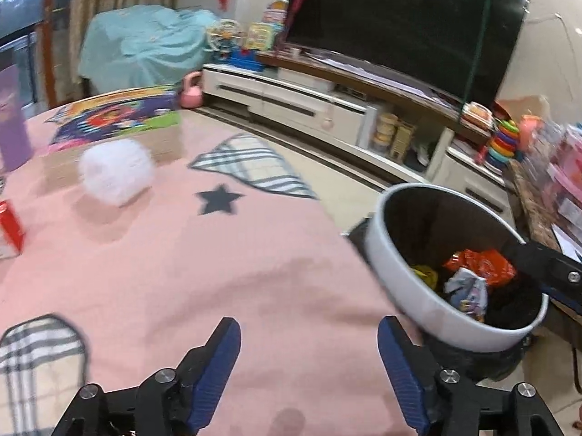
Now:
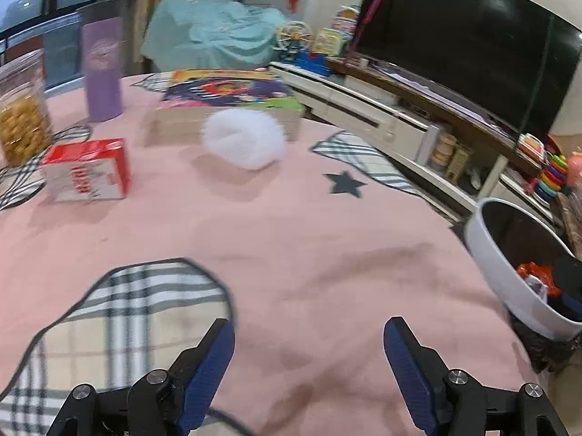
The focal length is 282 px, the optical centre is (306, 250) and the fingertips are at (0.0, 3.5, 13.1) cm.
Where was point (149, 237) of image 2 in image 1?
[32, 294]
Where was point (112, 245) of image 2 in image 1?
[7, 306]
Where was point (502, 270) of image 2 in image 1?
[403, 280]
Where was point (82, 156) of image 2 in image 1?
out of view
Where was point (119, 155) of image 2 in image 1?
[6, 217]
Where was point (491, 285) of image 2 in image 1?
[392, 300]
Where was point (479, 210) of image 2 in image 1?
[380, 205]
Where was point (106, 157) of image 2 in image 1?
out of view
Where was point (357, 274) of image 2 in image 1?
[208, 311]
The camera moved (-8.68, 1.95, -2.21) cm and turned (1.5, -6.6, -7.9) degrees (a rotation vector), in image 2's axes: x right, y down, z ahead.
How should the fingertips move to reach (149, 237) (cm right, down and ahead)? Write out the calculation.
In image 1: (32, 294)
Lens distortion: too large to triangulate
Depth ≈ 18.7 cm
Right of the camera ≈ -11.8 cm
Down from the camera ≈ -1.0 cm
From the fingertips = (right, down, depth) - fingertips = (-11.8, -1.0, 18.7) - (0.0, 3.5, 13.1) = (-11.8, -4.5, 5.6) cm
Between the fingers? no
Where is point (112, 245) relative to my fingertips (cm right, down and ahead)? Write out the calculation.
In image 1: (7, 306)
Lens distortion: too large to triangulate
Depth ≈ 17.3 cm
Right of the camera ≈ -14.4 cm
Down from the camera ≈ -0.3 cm
From the fingertips = (right, down, depth) - fingertips = (-14.4, -0.3, 17.3) - (0.0, 3.5, 13.1) = (-14.4, -3.8, 4.2) cm
Between the fingers? no
